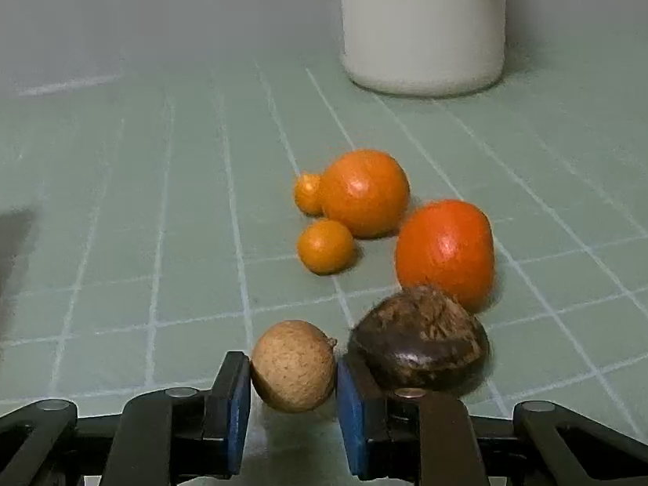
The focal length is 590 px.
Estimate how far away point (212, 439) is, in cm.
9.6
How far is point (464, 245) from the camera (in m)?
0.191
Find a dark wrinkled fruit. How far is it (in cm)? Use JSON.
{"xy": [418, 341], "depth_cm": 16.8}
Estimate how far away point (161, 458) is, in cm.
7.9
